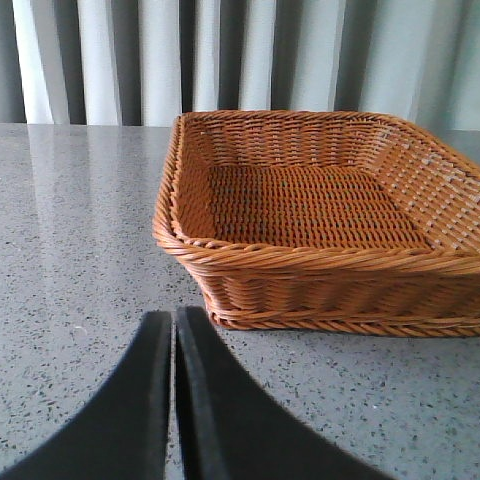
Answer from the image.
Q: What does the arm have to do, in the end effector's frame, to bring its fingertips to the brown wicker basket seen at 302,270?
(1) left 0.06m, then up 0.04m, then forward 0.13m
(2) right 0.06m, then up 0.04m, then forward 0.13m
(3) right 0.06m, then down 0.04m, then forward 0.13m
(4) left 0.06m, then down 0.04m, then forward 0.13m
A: 3
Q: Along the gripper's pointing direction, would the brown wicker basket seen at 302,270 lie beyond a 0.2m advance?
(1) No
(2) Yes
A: 1
